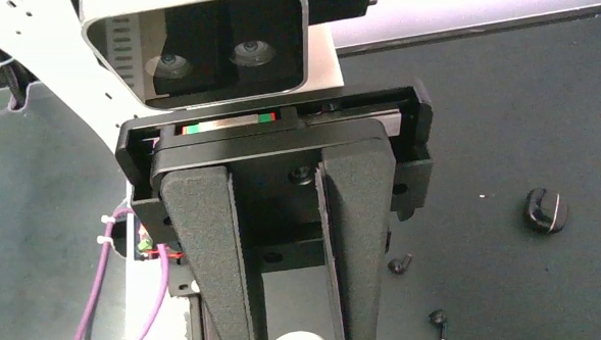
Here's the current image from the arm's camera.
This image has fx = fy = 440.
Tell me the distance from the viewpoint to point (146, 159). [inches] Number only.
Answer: 5.7
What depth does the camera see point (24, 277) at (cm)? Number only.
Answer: 49.3
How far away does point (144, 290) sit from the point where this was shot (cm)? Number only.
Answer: 48.3
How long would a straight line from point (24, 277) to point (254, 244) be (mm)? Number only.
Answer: 464
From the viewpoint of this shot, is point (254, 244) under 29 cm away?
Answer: Yes.
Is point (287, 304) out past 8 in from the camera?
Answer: Yes.
